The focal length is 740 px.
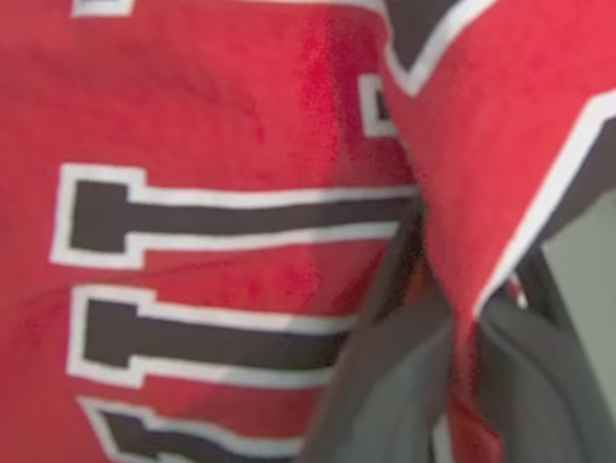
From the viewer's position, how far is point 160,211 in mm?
103

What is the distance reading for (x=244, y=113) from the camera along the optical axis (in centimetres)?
9.8

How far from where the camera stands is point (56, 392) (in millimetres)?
111

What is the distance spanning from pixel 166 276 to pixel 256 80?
2.9 centimetres

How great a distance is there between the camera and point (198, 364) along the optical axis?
104 mm

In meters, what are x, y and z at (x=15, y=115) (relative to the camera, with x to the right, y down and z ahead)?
(-0.039, -0.016, 0.110)

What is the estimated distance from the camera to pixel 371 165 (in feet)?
0.316

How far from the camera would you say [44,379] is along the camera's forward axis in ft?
0.365

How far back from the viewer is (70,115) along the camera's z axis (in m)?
0.107

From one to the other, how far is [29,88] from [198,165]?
0.027 m

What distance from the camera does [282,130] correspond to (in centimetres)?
9.7

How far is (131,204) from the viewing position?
10.4 cm

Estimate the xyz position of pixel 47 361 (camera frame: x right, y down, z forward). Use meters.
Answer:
(-0.034, 0.017, 0.111)

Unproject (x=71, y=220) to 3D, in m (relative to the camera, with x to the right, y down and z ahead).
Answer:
(-0.031, -0.002, 0.107)
